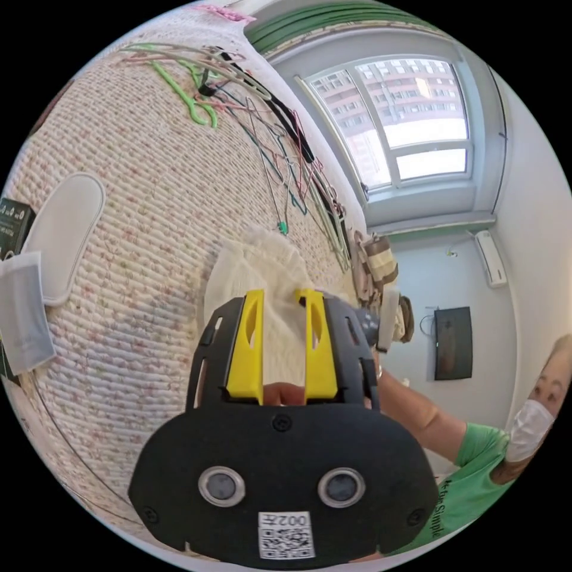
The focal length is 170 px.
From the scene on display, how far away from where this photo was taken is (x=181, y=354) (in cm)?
17.7

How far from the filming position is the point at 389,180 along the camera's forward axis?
2.17 meters

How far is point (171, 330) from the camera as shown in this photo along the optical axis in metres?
0.17

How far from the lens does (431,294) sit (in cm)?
214.1

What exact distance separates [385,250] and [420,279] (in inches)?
87.90

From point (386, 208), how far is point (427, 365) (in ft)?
8.62

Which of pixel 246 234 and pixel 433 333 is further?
pixel 433 333

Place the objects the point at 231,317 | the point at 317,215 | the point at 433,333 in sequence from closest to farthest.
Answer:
1. the point at 231,317
2. the point at 317,215
3. the point at 433,333

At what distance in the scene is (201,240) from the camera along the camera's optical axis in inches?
8.50

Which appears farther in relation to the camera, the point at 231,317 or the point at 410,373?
the point at 410,373

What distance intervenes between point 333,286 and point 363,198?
249.5 cm

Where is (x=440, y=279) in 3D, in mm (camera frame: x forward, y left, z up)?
(2099, -2468, 214)

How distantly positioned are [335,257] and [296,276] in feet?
1.36

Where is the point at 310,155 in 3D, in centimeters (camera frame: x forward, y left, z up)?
(53.0, -8.0, 53.4)

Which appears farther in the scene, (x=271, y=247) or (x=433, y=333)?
(x=433, y=333)

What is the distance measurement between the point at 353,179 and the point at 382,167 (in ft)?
2.08

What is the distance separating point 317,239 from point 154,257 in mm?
501

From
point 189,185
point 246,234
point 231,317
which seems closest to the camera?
point 231,317

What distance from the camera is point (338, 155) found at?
173.6 cm

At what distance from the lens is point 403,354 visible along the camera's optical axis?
2129mm

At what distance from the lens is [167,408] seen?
0.464 feet

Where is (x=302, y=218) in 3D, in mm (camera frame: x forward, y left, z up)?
(487, -39, 226)

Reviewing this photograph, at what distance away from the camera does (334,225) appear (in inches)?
26.41
